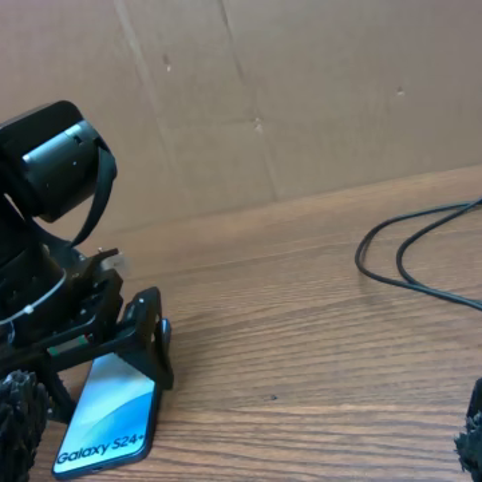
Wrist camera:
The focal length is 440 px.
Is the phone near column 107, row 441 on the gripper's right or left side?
Left
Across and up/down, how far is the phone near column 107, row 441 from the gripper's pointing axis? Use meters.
0.115 m to the left, then 0.202 m down
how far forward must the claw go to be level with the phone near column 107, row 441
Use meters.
Roughly 0.160 m
